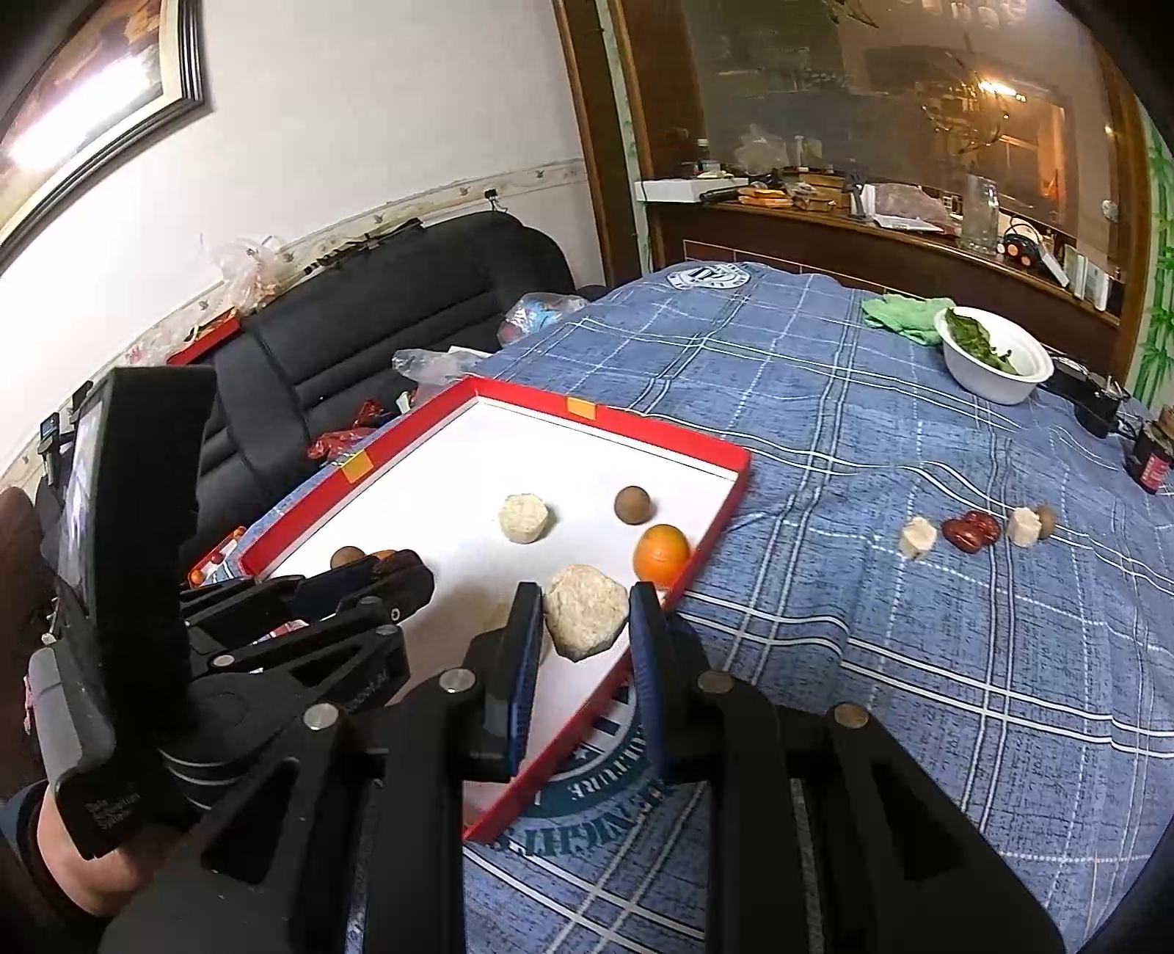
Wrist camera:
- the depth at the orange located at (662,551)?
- approximately 21.9 centimetres
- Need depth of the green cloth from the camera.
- approximately 43.5 centimetres
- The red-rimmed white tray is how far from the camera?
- approximately 32.9 centimetres
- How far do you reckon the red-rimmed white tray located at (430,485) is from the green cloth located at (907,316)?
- approximately 57.8 centimetres
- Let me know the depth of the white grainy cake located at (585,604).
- approximately 11.3 centimetres
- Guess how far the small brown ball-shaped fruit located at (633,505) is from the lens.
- approximately 26.2 centimetres
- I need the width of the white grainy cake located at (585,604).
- approximately 2.1 centimetres
